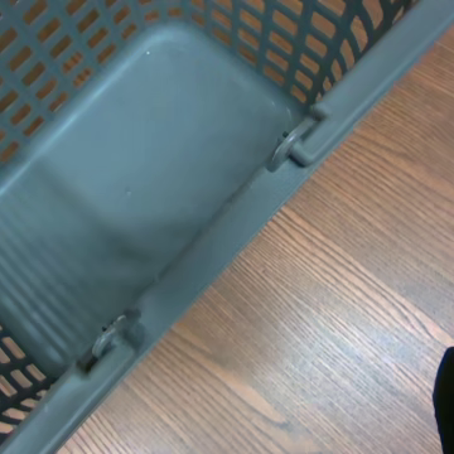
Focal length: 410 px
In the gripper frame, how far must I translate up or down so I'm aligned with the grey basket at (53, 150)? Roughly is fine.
5 cm down
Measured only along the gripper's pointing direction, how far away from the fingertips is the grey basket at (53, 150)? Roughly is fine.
37 cm
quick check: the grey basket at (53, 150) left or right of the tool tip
left
